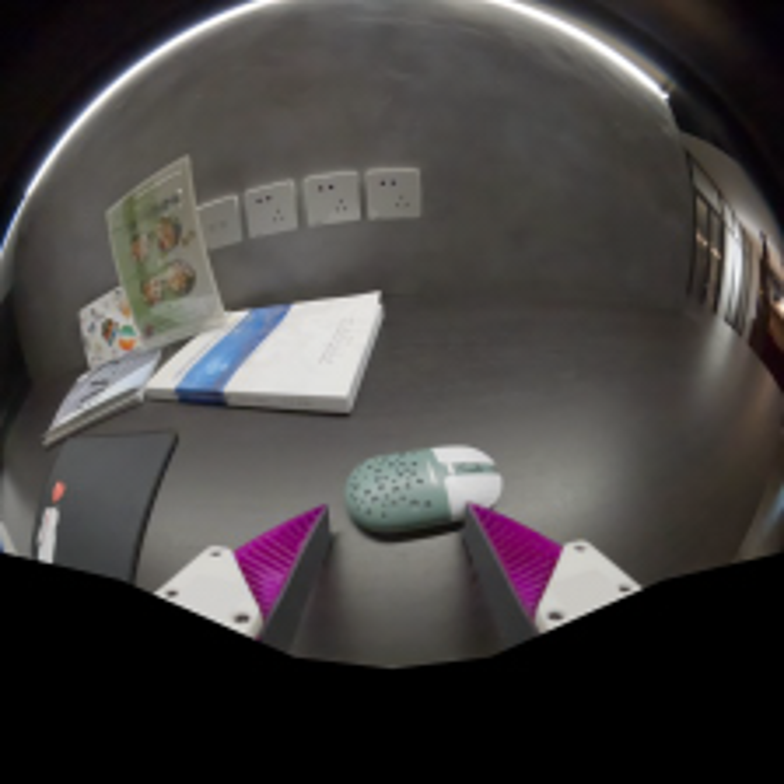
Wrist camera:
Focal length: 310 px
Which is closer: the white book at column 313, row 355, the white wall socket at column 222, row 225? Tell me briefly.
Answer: That's the white book.
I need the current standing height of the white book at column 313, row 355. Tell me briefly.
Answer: It stands 1.4 inches high.
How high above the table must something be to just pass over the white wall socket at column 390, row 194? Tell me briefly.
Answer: It reaches 9.1 inches.
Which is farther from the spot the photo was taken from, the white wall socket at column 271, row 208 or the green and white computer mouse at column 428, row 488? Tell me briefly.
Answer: The white wall socket is further away.
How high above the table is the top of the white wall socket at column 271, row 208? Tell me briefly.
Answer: Its top is 9.1 inches up.
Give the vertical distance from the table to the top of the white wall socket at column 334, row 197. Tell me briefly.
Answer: It reaches 9.1 inches.
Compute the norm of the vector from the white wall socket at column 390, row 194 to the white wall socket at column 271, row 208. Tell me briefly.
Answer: Roughly 7.8 inches.
